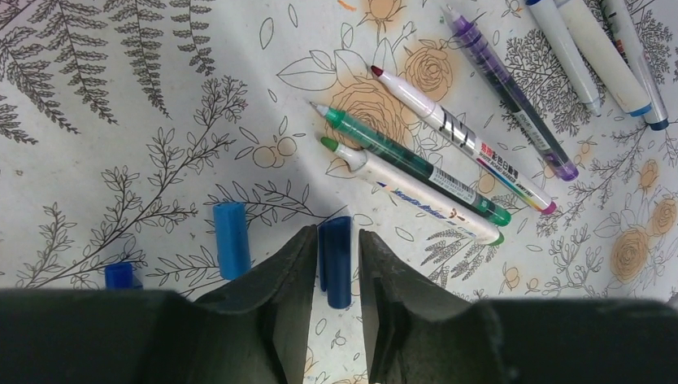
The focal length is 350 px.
Q1. i need the depth for point (602, 28)
I need it in mm.
A1. 203 millimeters.

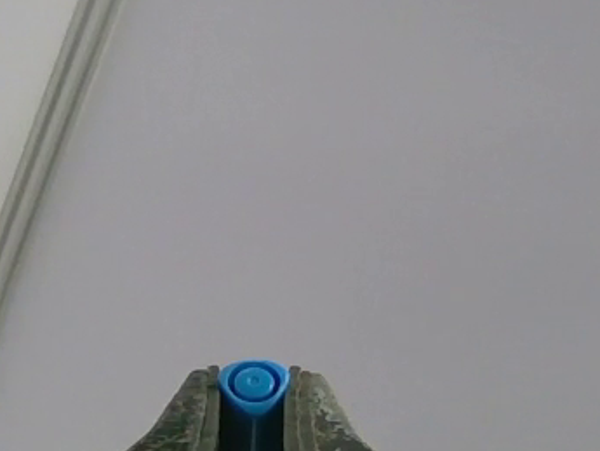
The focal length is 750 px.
Q2. i need the depth for point (501, 382)
I need it in mm.
A2. 697 millimeters.

